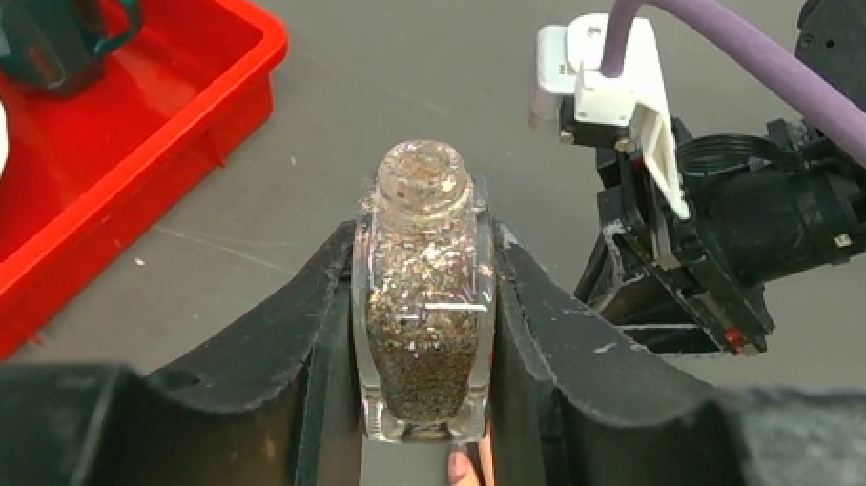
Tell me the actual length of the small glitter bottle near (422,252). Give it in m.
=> 0.045 meters.
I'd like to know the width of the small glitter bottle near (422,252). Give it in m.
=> 0.020 meters.
